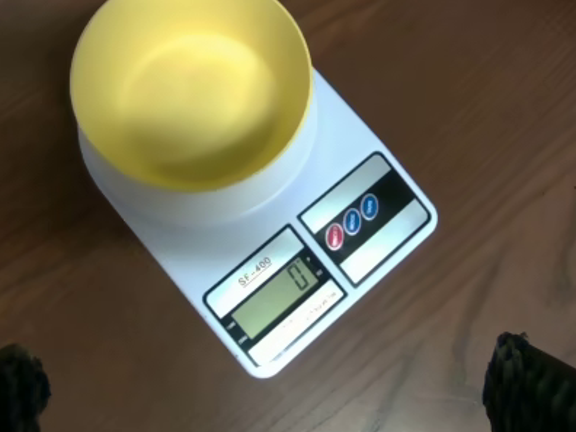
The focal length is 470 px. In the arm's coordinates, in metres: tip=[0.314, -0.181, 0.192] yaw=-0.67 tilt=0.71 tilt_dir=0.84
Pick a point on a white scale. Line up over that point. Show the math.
White scale: pixel (364, 218)
Spot straight below the gripper: (247, 341)
Offset right in the picture ≈ 0.070 m
Offset up in the picture ≈ 0.074 m
Picture right, in the arm's axes = (cos(yaw), sin(yaw)) = (cos(-0.67), sin(-0.67)) = (0.784, -0.621)
Picture up, in the arm's axes = (-sin(yaw), cos(yaw)) = (0.621, 0.784)
Move = offset right × picture right + offset up × picture up = 0.070 × (0.784, -0.621) + 0.074 × (0.621, 0.784) = (0.101, 0.015) m
Goal = tip + move = (0.314, -0.181) + (0.101, 0.015) = (0.415, -0.166) m
Distance to move = √(0.101² + 0.015²) = 0.102 m
Already lined up (within 0.02 m)? 0.102 ≥ 0.02, so no
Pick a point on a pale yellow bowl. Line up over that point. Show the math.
Pale yellow bowl: pixel (191, 80)
Spot straight below the gripper: (247, 341)
Offset right in the picture ≈ -0.036 m
Offset up in the picture ≈ 0.147 m
Picture right, in the arm's axes = (cos(yaw), sin(yaw)) = (cos(-0.67), sin(-0.67)) = (0.784, -0.621)
Picture up, in the arm's axes = (-sin(yaw), cos(yaw)) = (0.621, 0.784)
Move = offset right × picture right + offset up × picture up = -0.036 × (0.784, -0.621) + 0.147 × (0.621, 0.784) = (0.063, 0.138) m
Goal = tip + move = (0.314, -0.181) + (0.063, 0.138) = (0.377, -0.043) m
Distance to move = √(0.063² + 0.138²) = 0.152 m
Already lined up (within 0.02 m)? 0.152 ≥ 0.02, so no
